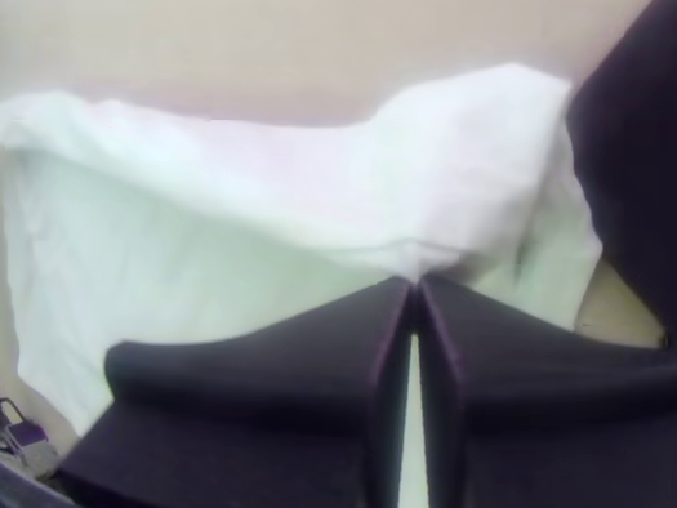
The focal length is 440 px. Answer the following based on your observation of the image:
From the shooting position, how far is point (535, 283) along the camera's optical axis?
0.549 feet

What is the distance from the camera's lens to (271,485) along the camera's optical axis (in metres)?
0.038

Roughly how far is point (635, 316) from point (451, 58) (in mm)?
145

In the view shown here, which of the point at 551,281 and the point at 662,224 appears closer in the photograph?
the point at 662,224

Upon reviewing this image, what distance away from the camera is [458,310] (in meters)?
0.072

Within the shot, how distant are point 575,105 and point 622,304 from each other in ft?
0.296

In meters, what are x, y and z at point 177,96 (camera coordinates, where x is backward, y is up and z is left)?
(-0.269, 0.099, 0.111)

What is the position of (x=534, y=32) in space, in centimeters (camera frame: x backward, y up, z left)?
(-16.3, 9.6, -8.5)

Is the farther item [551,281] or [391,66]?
[391,66]

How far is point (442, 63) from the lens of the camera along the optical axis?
7.29 inches

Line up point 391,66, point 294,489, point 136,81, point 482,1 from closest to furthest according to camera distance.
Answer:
point 294,489, point 482,1, point 391,66, point 136,81

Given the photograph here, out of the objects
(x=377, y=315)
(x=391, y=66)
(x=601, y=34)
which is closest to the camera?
(x=377, y=315)

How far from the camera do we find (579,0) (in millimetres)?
150

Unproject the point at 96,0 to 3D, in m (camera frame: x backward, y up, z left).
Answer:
(-0.321, 0.217, 0.242)

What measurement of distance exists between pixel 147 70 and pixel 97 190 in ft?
0.364

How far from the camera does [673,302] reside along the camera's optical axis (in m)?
0.137

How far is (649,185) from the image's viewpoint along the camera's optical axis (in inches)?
5.24

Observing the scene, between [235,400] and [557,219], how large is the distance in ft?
0.497

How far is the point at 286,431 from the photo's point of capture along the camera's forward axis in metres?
0.044

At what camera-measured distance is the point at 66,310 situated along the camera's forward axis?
0.389 metres

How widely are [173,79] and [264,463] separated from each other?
0.287 m

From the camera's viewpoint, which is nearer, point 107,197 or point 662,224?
point 662,224

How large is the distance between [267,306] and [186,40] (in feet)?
0.592
